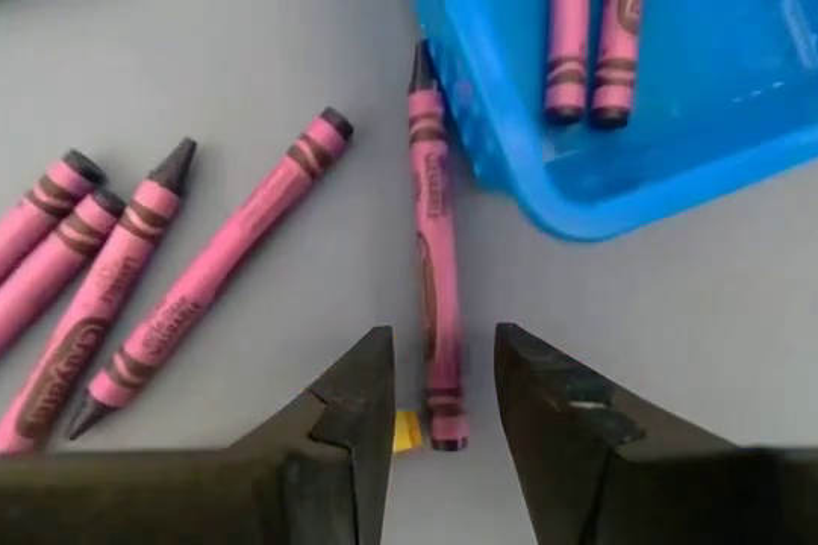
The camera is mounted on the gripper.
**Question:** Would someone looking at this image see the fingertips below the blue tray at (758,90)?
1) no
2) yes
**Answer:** 2)

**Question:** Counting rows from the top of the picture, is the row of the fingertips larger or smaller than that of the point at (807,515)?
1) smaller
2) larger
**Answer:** 1)

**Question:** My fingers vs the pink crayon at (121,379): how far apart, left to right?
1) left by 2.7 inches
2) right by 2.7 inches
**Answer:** 1)

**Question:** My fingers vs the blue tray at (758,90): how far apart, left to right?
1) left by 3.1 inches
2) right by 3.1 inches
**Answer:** 2)

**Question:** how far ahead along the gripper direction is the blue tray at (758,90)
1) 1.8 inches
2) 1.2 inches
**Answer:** 2)

